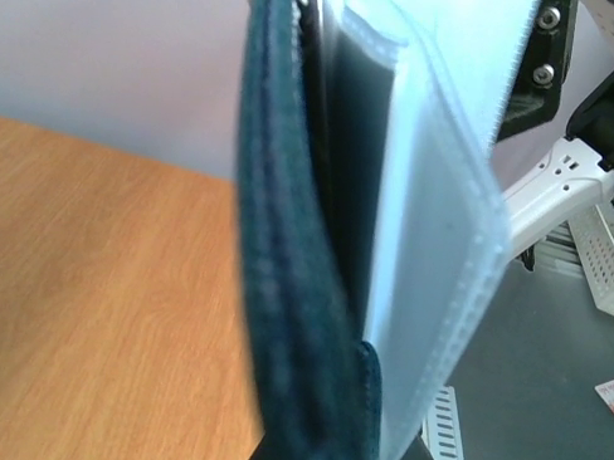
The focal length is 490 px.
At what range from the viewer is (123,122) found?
0.755 meters

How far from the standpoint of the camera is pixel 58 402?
1.512 feet

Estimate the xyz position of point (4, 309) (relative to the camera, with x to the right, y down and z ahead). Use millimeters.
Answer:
(-307, 81, 516)

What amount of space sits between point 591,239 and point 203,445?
2.357 ft

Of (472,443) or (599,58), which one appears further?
(599,58)

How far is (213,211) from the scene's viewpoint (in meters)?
0.707

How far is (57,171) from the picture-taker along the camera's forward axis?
0.687m

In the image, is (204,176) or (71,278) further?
(204,176)

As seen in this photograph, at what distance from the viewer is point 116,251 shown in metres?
0.609

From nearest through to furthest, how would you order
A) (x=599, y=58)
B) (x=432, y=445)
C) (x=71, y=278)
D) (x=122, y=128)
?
(x=432, y=445)
(x=71, y=278)
(x=599, y=58)
(x=122, y=128)

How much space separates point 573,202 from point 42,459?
0.512 metres

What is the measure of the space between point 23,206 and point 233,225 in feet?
0.846

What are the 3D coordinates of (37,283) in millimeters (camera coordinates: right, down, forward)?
(-292, 58, 549)

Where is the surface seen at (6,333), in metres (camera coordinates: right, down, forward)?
(-0.294, 0.102, 0.498)

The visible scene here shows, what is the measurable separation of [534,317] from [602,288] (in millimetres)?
145

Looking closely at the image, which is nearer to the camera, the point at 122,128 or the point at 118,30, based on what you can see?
the point at 118,30

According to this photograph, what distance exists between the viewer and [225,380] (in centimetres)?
51.8

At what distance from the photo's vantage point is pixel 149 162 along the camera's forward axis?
0.753 meters

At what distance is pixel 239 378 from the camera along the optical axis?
1.718 ft

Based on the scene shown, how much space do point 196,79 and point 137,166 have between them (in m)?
0.156

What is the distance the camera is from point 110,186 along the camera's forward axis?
693mm

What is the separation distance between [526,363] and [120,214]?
57.1cm

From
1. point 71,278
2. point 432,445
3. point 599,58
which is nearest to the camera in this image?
point 432,445
